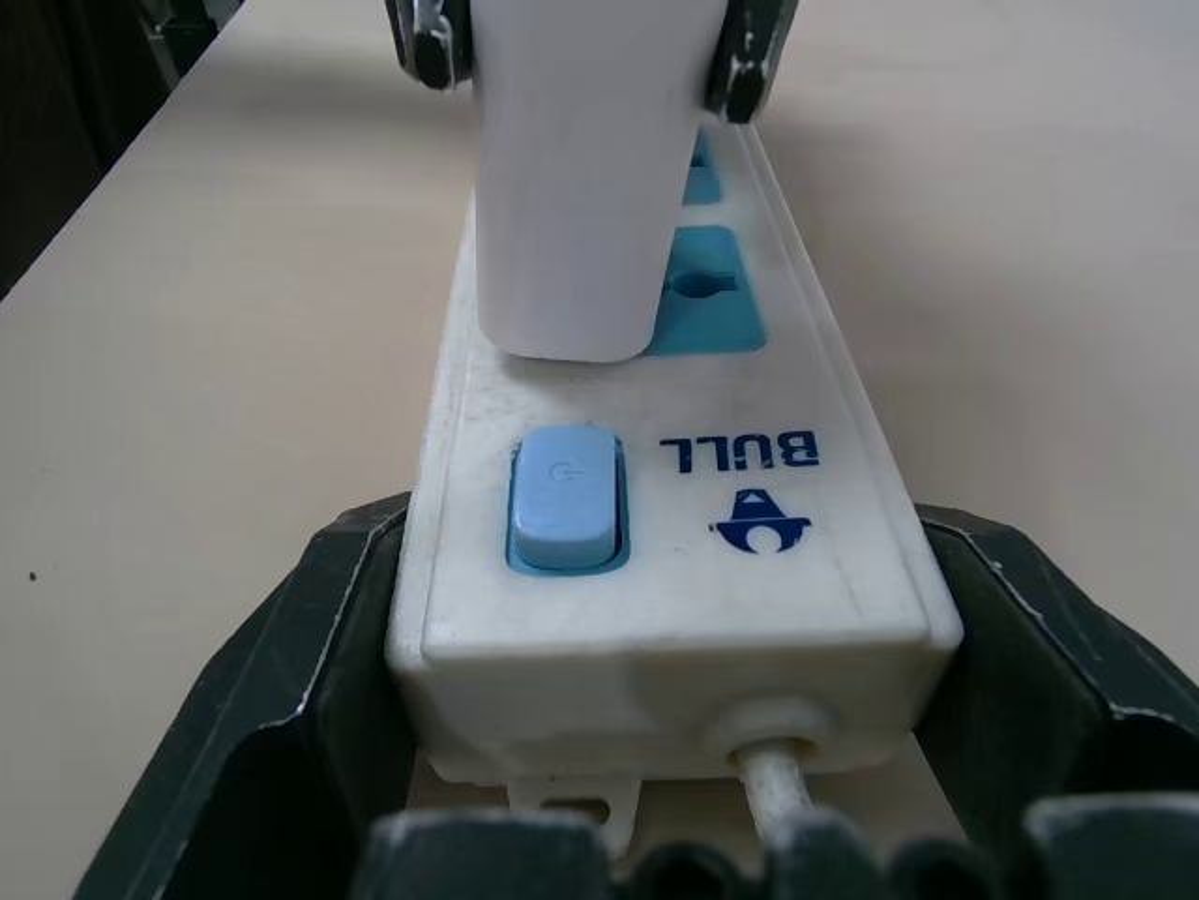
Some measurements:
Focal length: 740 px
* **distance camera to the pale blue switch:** 80 millimeters
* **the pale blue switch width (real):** 11 millimeters
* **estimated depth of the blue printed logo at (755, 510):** 80 millimeters
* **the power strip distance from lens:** 71 millimeters
